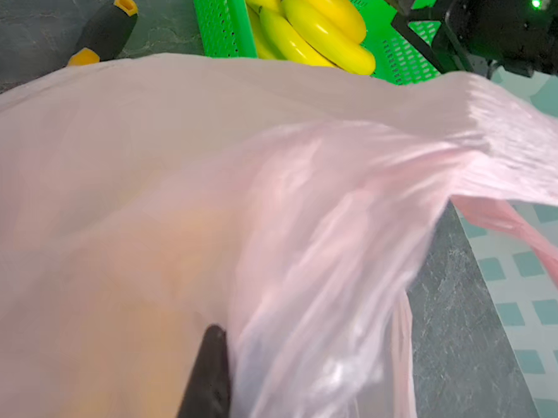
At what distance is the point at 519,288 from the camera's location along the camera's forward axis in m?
0.667

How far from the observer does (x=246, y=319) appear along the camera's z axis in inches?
3.65

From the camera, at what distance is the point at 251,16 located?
397mm

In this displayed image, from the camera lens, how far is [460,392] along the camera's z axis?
532 mm

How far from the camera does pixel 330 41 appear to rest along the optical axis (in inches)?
15.89

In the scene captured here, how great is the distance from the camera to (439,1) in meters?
0.285

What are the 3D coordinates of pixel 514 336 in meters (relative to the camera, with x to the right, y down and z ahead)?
(0.328, 0.160, 0.685)

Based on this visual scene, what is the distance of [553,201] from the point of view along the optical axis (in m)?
0.115

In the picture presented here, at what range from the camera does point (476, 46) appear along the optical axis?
0.300 m

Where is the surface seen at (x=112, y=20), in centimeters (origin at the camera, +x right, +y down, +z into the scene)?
(-13.2, -13.9, 30.4)

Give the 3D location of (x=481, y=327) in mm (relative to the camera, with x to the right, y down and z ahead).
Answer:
(250, 132, 601)

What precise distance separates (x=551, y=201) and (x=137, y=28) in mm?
341

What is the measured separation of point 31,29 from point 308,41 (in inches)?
9.71

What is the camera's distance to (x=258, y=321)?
0.301 feet
